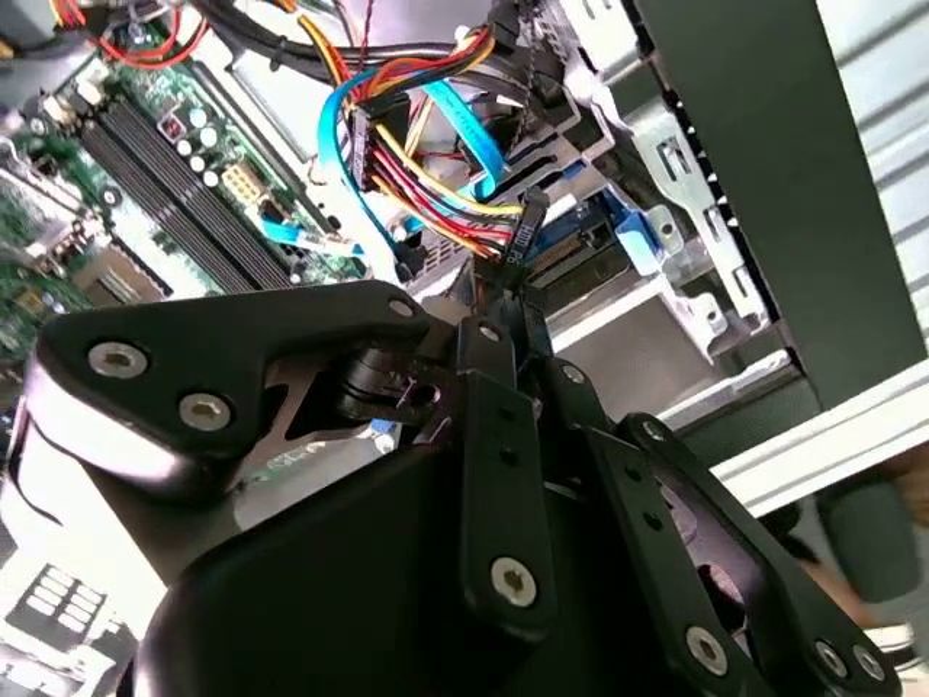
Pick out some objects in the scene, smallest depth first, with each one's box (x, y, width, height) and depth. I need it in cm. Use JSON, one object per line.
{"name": "black RAM slot", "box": [80, 122, 175, 170], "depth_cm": 29.4}
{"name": "green motherboard", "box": [0, 57, 367, 302], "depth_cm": 30.5}
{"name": "black RAM slot", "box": [102, 99, 188, 190], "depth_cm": 32.1}

